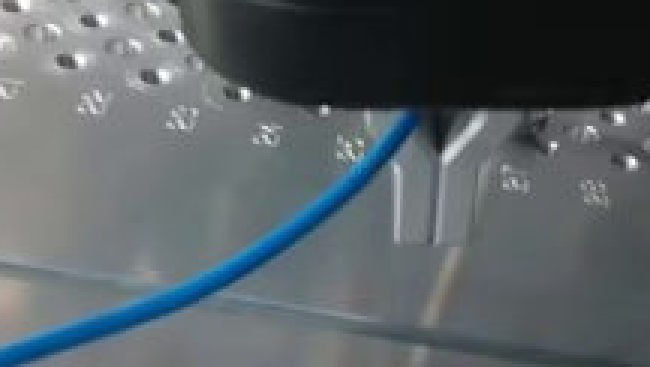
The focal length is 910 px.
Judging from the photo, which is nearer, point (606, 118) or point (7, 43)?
point (7, 43)

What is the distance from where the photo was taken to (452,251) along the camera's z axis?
19.3 cm

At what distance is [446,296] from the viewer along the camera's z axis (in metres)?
0.183

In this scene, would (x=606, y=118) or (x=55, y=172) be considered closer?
(x=55, y=172)

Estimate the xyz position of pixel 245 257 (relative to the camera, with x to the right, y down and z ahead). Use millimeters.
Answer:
(-16, 14, 179)

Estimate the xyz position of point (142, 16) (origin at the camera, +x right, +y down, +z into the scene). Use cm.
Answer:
(-4.9, -4.5, 25.0)

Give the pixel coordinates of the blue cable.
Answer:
(124,311)

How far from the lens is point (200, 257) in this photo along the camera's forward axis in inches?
7.10

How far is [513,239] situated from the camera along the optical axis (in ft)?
0.654

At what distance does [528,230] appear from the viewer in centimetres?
20.3

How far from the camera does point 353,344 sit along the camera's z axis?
0.555 feet

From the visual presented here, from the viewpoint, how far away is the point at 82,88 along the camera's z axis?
0.712 feet

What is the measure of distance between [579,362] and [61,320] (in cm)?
9.6

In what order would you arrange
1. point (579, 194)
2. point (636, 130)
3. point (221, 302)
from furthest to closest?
1. point (636, 130)
2. point (579, 194)
3. point (221, 302)

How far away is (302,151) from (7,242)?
68 mm

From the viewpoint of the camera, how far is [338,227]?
19.4 cm

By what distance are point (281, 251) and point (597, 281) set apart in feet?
0.223
